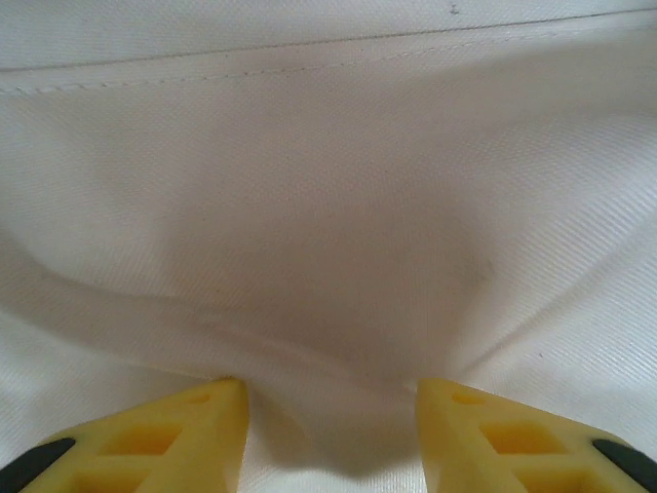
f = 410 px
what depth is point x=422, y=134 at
0.093 m.
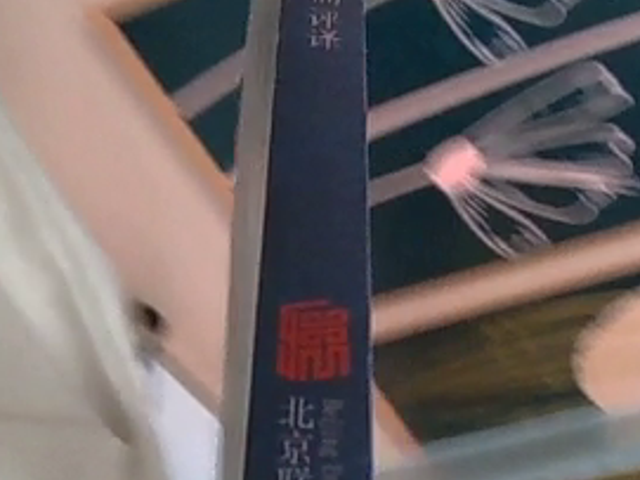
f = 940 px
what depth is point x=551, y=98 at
0.562 m.
